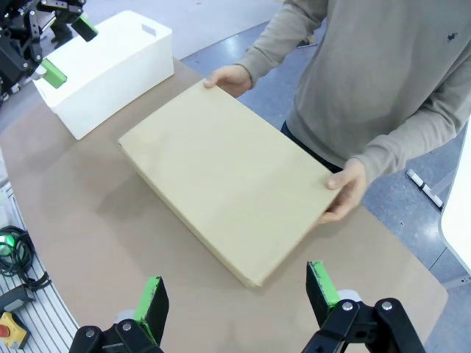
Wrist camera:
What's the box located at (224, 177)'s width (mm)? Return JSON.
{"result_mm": 227}
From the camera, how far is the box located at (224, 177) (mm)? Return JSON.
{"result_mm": 421}
